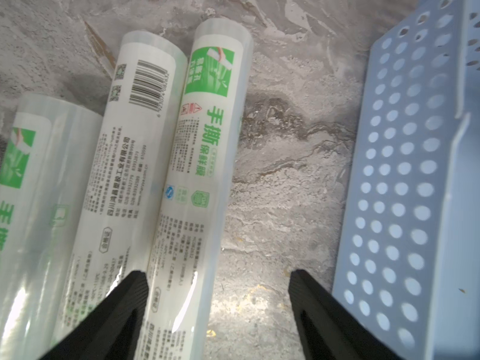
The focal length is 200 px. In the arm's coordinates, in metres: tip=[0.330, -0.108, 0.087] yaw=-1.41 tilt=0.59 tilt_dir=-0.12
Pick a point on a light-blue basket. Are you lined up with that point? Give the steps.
Light-blue basket: at (416, 273)
Spot straight below the gripper: (210, 261)
Error right in the image ≈ 0.128 m
Error up in the image ≈ -0.008 m
Image right, in the arm's axes = (cos(yaw), sin(yaw)) = (cos(-1.41), sin(-1.41)) = (0.160, -0.987)
Image up, in the arm's axes = (-sin(yaw), cos(yaw)) = (0.987, 0.160)
Move = error right × image right + error up × image up = 0.128 × (0.160, -0.987) + (-0.008) × (0.987, 0.160) = (0.013, -0.128) m
Target = tip + move = (0.330, -0.108) + (0.013, -0.128) = (0.343, -0.236) m
Distance to move = √(0.013² + (-0.128)²) = 0.129 m
Lined up (within 0.02 m)? 0.129 ≥ 0.02, so no
